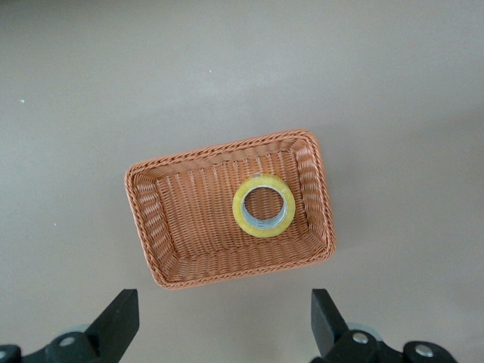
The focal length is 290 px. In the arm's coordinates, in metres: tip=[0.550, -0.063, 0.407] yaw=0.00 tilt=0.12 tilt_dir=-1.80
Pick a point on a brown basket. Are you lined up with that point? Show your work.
Brown basket: at (180, 194)
Going straight down, the gripper lands at: (244, 174)
Error right in the picture ~ -0.126 m
Error up in the picture ~ -0.038 m
Picture right, in the arm's axes = (cos(yaw), sin(yaw)) = (cos(0.00), sin(0.00)) = (1.000, 0.000)
Picture up, in the arm's axes = (-sin(yaw), cos(yaw)) = (0.000, 1.000)
Move = error right * picture right + error up * picture up = -0.126 * (1.000, 0.000) + (-0.038) * (0.000, 1.000) = (-0.126, -0.038) m
Target = tip + move = (0.550, -0.063) + (-0.126, -0.038) = (0.424, -0.101) m
Length of the move = sqrt((-0.126)**2 + (-0.038)**2) = 0.132 m
Lined up (within 0.02 m)? 0.132 >= 0.02, so no
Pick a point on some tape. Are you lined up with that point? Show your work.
Tape: at (262, 228)
Going straight down, the gripper lands at: (244, 174)
Error right in the picture ~ 0.033 m
Error up in the picture ~ -0.095 m
Picture right, in the arm's axes = (cos(yaw), sin(yaw)) = (cos(0.00), sin(0.00)) = (1.000, 0.000)
Picture up, in the arm's axes = (-sin(yaw), cos(yaw)) = (0.000, 1.000)
Move = error right * picture right + error up * picture up = 0.033 * (1.000, 0.000) + (-0.095) * (0.000, 1.000) = (0.033, -0.095) m
Target = tip + move = (0.550, -0.063) + (0.033, -0.095) = (0.583, -0.158) m
Length of the move = sqrt(0.033**2 + (-0.095)**2) = 0.101 m
Lined up (within 0.02 m)? 0.101 >= 0.02, so no
